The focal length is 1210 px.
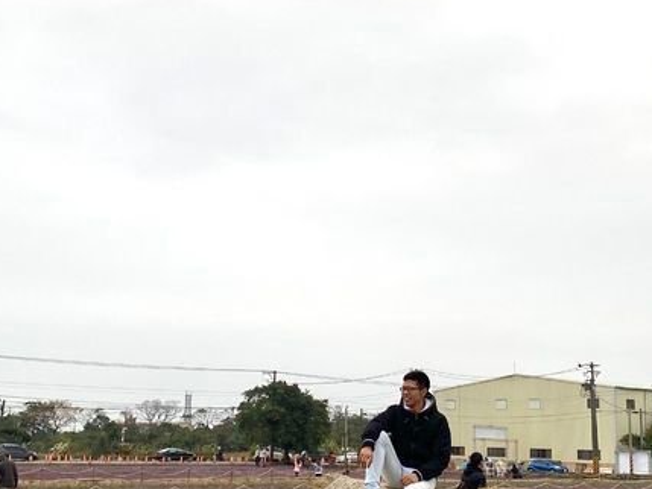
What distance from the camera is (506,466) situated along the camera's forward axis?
70446 millimetres

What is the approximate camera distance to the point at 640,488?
53.3 metres

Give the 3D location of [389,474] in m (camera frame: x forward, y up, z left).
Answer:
(9.50, -1.80, -0.50)

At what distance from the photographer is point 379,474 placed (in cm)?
944

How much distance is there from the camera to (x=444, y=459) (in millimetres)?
9417

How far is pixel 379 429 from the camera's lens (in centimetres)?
941

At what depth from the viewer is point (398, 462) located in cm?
949

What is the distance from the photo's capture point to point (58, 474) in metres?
48.7

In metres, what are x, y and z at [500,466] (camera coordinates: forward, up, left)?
(75.53, -13.86, -10.83)

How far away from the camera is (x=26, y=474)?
155 ft

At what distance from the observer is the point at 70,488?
38.5 meters
